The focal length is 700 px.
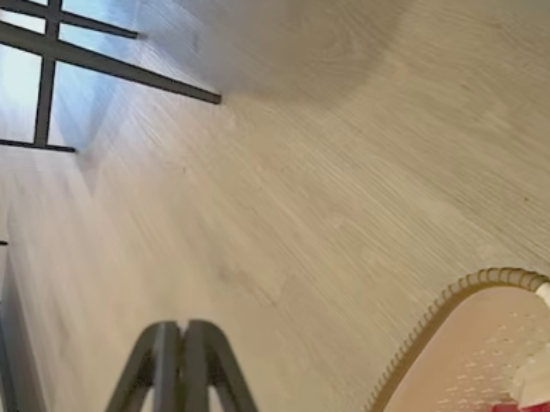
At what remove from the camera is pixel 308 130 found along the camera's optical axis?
906 millimetres

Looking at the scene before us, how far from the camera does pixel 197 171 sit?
1202mm

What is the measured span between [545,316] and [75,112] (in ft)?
5.68

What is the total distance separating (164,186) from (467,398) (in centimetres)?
90.7

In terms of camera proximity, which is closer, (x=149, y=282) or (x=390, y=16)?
(x=390, y=16)

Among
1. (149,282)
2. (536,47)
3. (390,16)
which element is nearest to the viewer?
(536,47)

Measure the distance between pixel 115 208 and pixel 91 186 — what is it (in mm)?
219

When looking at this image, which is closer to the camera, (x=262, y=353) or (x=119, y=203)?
(x=262, y=353)

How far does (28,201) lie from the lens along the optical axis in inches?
98.15

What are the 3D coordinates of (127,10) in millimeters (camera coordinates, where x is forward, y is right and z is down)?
(1629, -348, -465)

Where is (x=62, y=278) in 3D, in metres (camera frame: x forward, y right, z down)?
(1.983, -0.622, 0.212)

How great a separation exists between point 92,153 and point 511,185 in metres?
1.38

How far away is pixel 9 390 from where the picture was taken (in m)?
2.45

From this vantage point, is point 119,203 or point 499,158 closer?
point 499,158

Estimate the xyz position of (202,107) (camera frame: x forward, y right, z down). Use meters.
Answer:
(1.198, -0.125, -0.170)

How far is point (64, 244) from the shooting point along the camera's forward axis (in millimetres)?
1976

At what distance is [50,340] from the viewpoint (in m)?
2.06

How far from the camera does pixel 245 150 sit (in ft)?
3.45

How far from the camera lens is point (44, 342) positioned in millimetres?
2127

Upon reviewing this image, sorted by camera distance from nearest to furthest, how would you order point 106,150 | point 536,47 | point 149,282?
point 536,47 → point 149,282 → point 106,150

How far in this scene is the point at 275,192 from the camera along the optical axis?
96.5cm

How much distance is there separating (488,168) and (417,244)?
110 mm

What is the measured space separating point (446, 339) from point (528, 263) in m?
0.16
